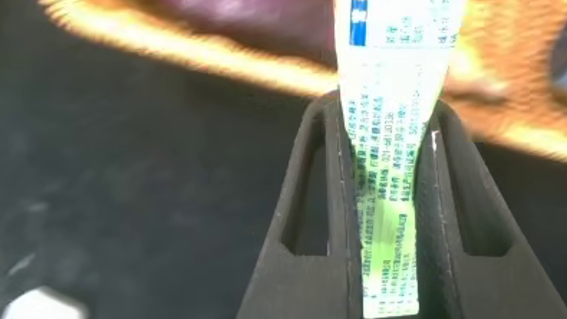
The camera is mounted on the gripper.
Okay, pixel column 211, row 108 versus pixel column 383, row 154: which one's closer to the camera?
pixel column 383, row 154

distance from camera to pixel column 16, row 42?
about 27.0 centimeters

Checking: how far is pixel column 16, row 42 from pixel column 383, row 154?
about 23.9 centimeters

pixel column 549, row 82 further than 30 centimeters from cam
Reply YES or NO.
NO

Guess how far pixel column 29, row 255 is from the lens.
about 28.9 centimeters

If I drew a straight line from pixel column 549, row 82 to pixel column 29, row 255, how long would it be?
about 30.2 centimeters

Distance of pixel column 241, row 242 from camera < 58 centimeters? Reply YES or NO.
YES

